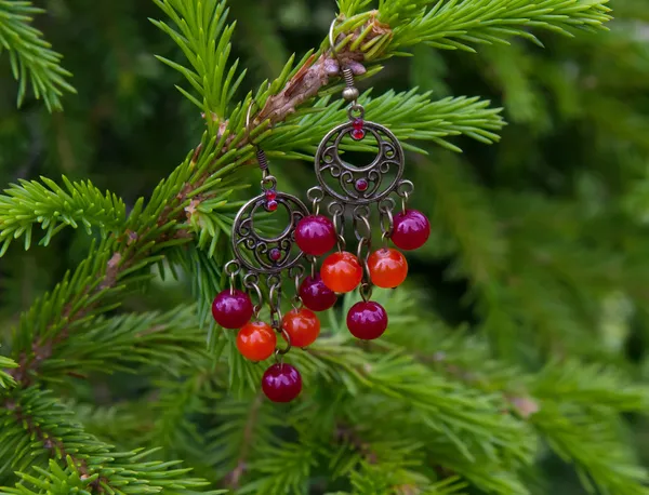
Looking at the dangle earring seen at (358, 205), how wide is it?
approx. 3.2cm
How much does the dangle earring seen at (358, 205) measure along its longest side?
approx. 8.0cm
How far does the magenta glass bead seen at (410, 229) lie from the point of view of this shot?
approx. 26.1cm
